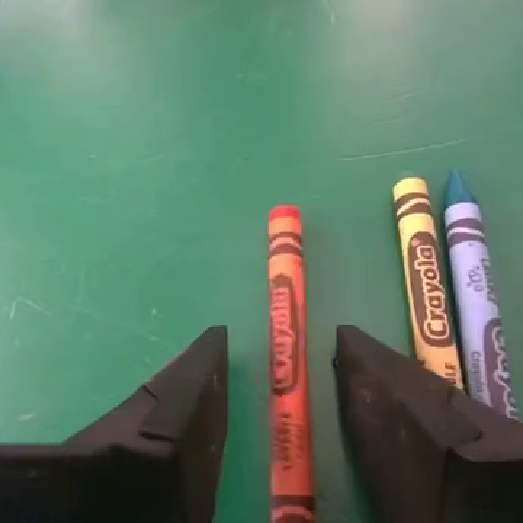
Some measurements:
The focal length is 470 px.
Prompt: Is the yellow crayon at column 430, row 318 offset to the right relative to the end effector? Answer yes or no.
Response: Yes

Prompt: Which horizontal direction in the frame leads the red crayon at column 291, row 451 to the short blue crayon at column 485, row 365?
Response: Right

Prompt: Should the red crayon at column 291, row 451 go down or up in the frame in order to reach the short blue crayon at column 485, row 365?
Response: Up

Prompt: To drag the yellow crayon at column 430, row 318 across to the red crayon at column 291, row 451, does it go up or down in the image?
Response: Down

